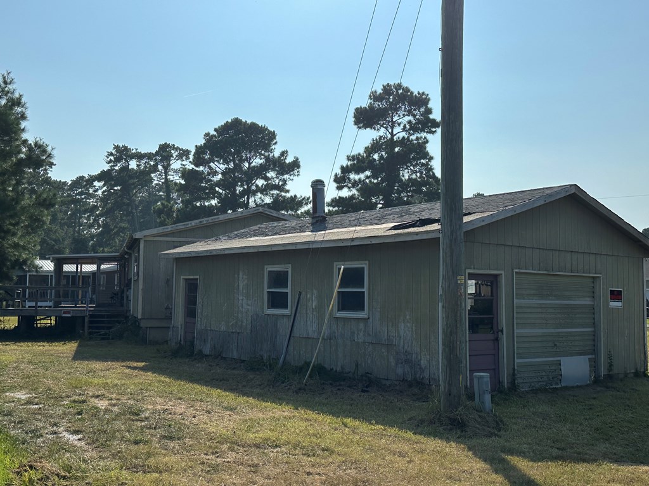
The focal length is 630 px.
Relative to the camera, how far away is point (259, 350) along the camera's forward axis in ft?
46.5

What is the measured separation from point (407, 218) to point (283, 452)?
7.21 metres

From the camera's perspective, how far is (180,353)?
54.3ft

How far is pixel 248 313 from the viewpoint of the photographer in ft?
48.6

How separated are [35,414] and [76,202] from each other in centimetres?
6136

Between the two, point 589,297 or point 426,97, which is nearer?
point 589,297

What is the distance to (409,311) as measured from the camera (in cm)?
1089

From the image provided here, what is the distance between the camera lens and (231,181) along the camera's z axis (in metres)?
44.3

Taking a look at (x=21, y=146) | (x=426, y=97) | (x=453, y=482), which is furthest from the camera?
(x=426, y=97)

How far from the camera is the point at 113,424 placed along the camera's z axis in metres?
7.55

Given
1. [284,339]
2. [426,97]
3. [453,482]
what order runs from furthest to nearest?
[426,97]
[284,339]
[453,482]

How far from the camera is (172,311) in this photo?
713 inches

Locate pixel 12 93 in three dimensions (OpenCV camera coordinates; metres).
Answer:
(-8.27, -3.98, 16.78)

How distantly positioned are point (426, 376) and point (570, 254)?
419 cm

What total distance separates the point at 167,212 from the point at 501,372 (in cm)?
3853

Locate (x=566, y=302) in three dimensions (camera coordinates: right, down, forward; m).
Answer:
(4.70, 1.16, 12.27)

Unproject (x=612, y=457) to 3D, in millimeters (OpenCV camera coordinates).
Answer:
(3145, 2342, 6902)

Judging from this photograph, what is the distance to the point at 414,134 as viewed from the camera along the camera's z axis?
39.8 m

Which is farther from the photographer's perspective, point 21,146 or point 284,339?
point 21,146

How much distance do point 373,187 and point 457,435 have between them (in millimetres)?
30205

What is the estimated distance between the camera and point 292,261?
13617mm

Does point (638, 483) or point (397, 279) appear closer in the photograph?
point (638, 483)

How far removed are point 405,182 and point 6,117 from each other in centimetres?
2500
